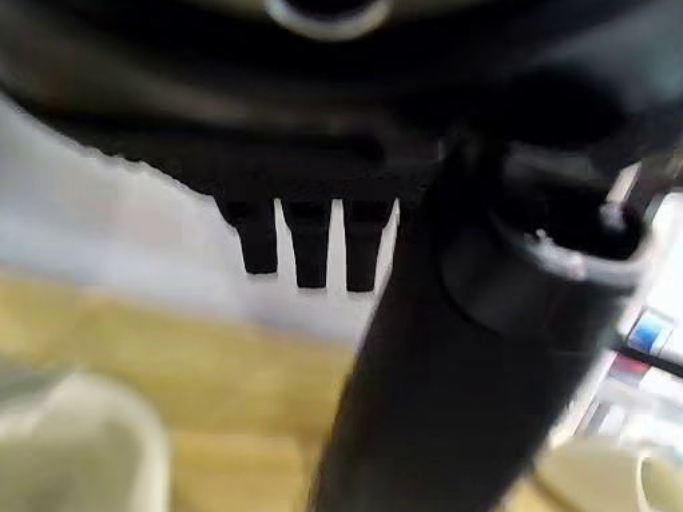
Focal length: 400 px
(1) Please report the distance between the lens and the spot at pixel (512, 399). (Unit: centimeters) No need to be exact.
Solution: 6 cm
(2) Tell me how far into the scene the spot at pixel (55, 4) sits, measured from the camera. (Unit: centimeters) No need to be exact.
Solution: 4 cm
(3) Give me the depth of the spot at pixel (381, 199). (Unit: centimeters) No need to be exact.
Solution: 7 cm
